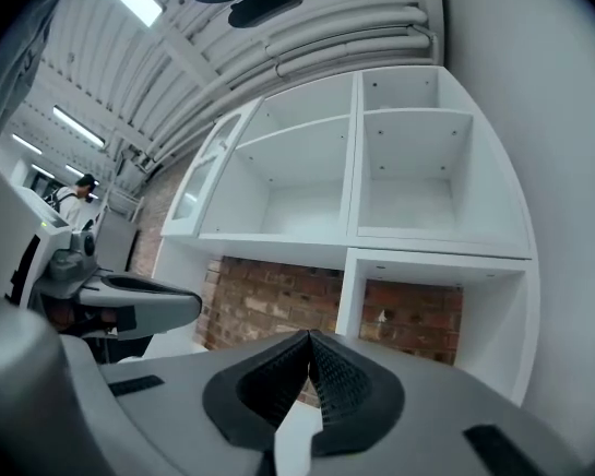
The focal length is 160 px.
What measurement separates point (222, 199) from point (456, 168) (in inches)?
27.21

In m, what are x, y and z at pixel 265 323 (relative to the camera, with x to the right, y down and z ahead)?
(-0.126, 0.329, 0.587)

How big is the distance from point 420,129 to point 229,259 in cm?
88.1

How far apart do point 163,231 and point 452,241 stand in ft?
2.690

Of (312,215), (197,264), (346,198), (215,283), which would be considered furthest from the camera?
(215,283)

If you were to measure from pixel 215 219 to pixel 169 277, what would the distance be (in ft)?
1.183

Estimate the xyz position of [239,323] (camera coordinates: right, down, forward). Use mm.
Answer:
(-254, 364, 642)

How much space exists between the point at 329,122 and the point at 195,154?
1.929 m

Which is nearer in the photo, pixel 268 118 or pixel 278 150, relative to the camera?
pixel 278 150

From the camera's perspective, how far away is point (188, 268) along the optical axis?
0.652 m

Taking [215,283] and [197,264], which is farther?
[215,283]

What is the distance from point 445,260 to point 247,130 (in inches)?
27.16

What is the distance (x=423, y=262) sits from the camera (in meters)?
0.176

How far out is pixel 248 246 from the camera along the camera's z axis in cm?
38.4

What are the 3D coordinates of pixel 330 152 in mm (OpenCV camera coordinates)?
(93, -254, 453)

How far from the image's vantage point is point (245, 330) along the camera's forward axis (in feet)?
2.031

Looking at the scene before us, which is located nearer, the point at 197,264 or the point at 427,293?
the point at 427,293

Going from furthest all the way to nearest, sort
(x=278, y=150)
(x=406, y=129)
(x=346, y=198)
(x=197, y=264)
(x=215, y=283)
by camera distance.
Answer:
(x=215, y=283) > (x=197, y=264) > (x=278, y=150) > (x=406, y=129) > (x=346, y=198)

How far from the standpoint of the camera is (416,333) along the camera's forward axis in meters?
0.357

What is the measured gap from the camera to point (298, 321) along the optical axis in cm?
53.4

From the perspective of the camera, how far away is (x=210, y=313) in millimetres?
741

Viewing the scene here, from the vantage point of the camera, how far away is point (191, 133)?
5.043 feet

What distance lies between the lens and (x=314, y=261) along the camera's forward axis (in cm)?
40.2
